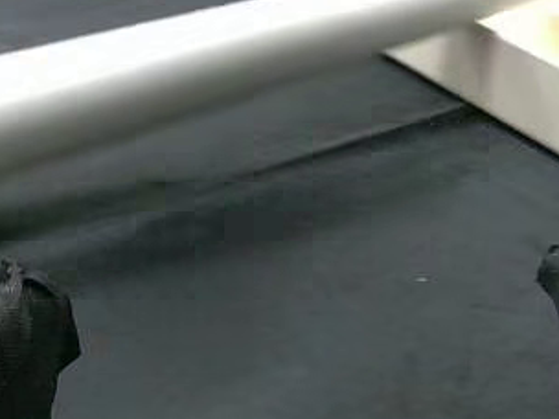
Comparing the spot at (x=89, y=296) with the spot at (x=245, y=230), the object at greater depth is the spot at (x=245, y=230).
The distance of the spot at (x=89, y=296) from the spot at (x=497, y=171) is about 165 millimetres.
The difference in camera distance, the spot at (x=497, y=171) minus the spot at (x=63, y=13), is -99 millimetres.
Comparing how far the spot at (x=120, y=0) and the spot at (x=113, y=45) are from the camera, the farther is the spot at (x=120, y=0).
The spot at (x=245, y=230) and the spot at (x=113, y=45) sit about 77 millimetres from each other.
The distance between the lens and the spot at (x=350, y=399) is 182 millimetres.
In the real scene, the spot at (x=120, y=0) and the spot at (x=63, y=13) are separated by 39 millimetres, point to point.
